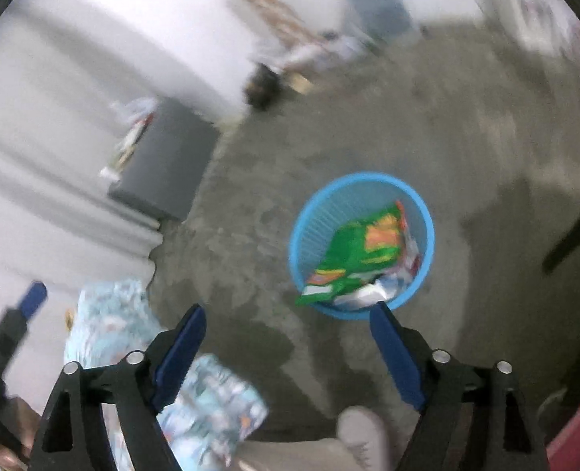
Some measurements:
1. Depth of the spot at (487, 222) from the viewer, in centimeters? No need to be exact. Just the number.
48
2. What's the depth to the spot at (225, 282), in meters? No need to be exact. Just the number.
0.89
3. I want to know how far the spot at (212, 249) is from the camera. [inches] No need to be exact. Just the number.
39
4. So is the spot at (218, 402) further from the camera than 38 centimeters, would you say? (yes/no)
no
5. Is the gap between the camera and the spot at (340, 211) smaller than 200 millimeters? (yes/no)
no
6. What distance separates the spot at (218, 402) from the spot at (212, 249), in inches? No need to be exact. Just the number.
33
